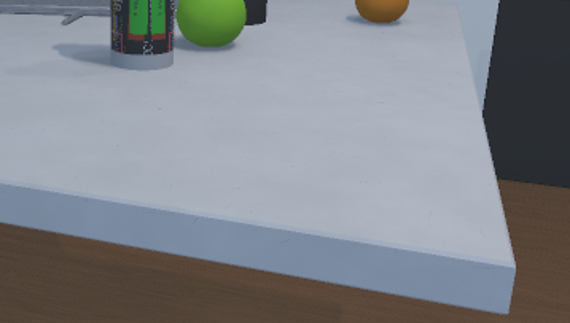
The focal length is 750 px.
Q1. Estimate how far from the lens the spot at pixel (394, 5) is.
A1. 37.0 inches.

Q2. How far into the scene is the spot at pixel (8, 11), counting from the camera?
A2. 35.9 inches.

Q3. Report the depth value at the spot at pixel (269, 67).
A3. 28.9 inches.

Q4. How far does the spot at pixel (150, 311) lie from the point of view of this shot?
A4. 72.7 inches.

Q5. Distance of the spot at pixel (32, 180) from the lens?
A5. 17.5 inches.

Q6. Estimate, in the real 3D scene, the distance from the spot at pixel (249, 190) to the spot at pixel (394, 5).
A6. 21.5 inches.

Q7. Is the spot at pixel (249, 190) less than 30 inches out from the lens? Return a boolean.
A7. True

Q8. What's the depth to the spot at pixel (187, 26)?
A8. 30.3 inches.

